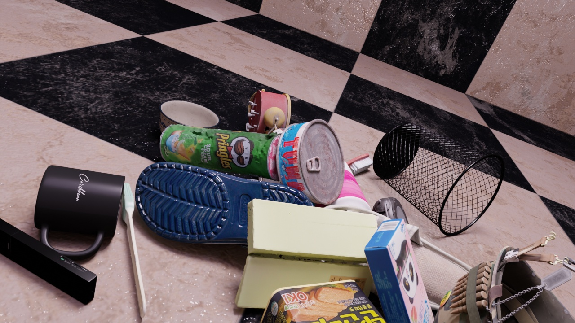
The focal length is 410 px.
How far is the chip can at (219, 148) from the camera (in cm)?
67.6
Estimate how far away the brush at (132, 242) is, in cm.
51.3
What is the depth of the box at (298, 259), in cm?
52.2
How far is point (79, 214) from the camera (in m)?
0.462
